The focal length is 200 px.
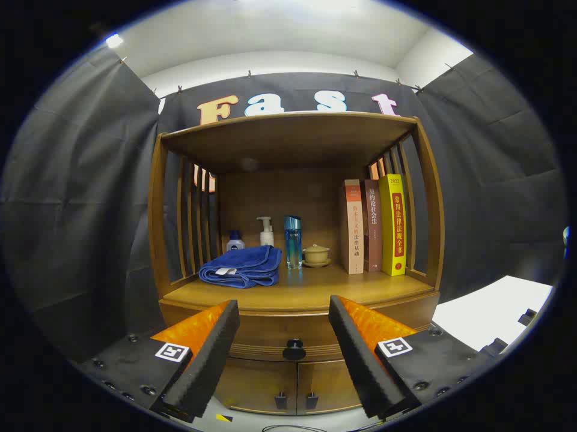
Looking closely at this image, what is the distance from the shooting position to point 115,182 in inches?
29.01

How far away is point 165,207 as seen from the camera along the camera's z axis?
97.7 cm

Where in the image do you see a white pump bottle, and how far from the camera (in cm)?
[265, 231], 64.5 cm

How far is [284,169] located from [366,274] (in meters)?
0.48

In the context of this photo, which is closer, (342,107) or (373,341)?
(373,341)

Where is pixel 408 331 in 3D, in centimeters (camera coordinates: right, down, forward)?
(6.8, 7.2, 7.5)

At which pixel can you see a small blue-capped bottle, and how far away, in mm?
[235, 241], 641 mm

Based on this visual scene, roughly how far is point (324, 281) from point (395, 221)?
0.24m

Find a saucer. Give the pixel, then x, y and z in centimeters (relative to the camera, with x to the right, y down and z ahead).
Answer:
(317,265), at (8.9, 17.3, 58.1)

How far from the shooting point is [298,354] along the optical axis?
0.25 m

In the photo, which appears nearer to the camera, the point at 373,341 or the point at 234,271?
the point at 373,341

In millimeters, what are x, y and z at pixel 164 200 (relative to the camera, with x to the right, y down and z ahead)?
(-708, -109, 972)

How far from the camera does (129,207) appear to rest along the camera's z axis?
829 mm

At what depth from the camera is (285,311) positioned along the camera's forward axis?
0.30 meters

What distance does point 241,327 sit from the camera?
0.938 feet

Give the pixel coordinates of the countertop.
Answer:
(310, 294)

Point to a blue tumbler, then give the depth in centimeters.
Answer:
[293, 241], 61.4 centimeters

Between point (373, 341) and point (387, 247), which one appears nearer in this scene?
point (373, 341)

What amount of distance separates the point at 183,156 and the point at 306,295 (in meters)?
0.50

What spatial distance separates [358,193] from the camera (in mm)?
496

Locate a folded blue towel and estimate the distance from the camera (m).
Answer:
(241,267), 0.436 m

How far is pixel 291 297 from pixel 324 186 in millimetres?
463

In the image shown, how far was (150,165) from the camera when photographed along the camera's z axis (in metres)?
1.02
